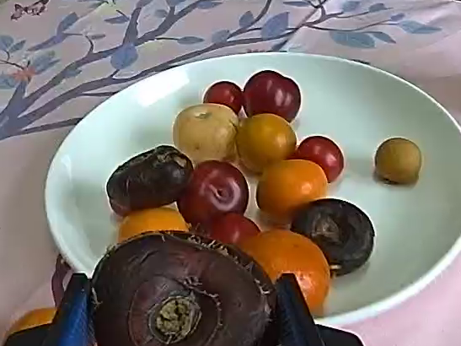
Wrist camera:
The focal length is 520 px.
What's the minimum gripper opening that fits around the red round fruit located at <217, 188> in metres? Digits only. 0.037
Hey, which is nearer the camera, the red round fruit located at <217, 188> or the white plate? red round fruit
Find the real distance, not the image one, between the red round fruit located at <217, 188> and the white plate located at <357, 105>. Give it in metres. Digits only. 0.152
